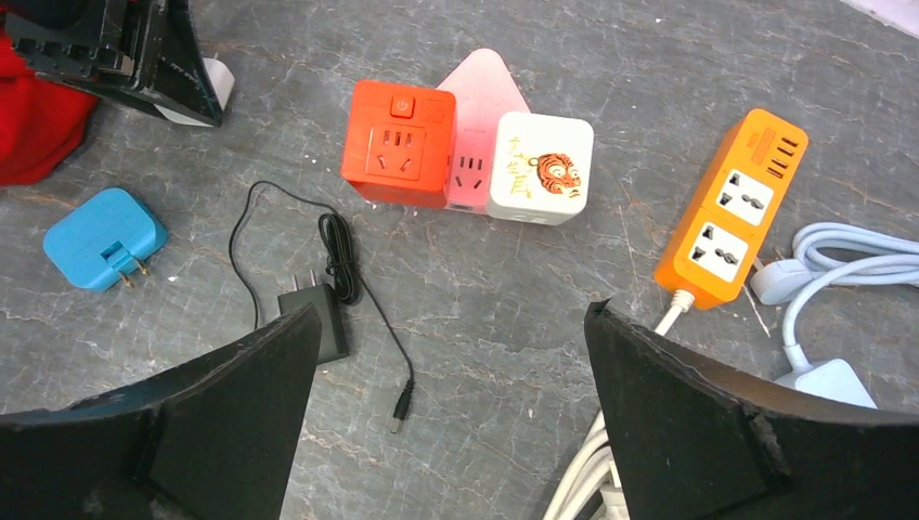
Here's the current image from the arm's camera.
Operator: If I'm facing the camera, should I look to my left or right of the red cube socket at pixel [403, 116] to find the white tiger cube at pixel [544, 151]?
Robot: left
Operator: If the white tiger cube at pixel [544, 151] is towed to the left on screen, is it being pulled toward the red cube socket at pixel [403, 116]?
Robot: yes
